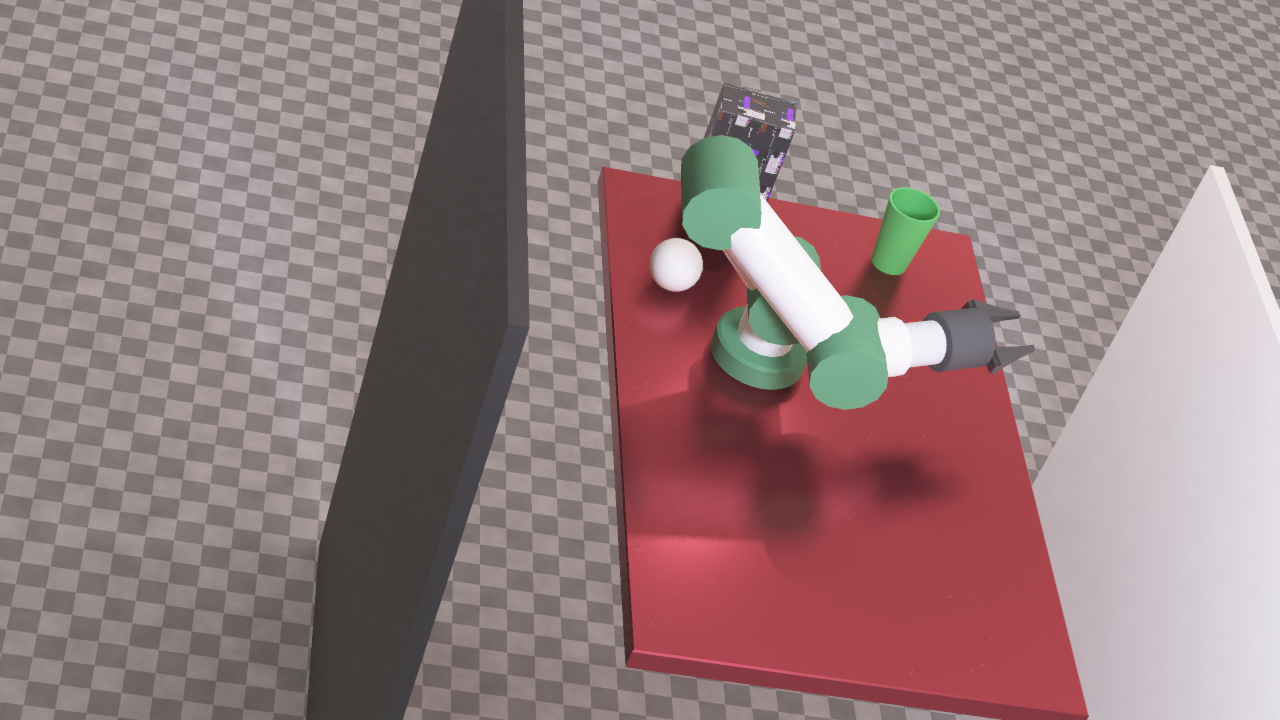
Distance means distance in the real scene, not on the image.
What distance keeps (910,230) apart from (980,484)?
38.2 centimetres

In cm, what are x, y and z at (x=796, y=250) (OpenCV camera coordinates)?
(18.1, -12.7, 259.7)

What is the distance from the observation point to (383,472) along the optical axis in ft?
9.163

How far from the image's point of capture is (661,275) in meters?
2.791

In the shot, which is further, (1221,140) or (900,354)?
(1221,140)

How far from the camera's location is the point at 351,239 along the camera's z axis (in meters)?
4.022

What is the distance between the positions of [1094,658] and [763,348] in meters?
0.774

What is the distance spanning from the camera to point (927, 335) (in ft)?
8.726

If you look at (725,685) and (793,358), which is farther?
(725,685)

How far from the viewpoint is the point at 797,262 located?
8.502ft

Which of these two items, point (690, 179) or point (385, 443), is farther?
point (385, 443)

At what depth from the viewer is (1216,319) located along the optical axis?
2.954 metres

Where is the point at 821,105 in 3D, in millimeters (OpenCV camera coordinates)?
(384, -539, 4756)

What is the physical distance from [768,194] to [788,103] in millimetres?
120

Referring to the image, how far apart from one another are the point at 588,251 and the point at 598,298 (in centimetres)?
13.0

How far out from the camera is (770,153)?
2.865m

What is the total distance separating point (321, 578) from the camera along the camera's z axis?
334.4 centimetres

